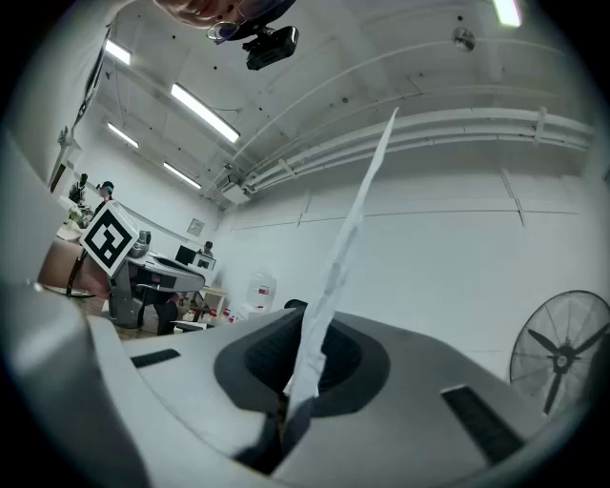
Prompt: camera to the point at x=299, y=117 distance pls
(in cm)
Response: Approx. 204.5 cm

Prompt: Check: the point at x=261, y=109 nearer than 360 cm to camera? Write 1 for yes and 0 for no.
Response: 1

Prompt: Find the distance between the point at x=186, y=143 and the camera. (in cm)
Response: Approx. 276.4 cm

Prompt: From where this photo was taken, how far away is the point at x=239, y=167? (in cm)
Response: Approx. 323.4 cm

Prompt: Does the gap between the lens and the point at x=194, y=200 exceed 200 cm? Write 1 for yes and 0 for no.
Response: 1

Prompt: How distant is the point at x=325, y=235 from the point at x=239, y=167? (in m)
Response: Approx. 3.028 m

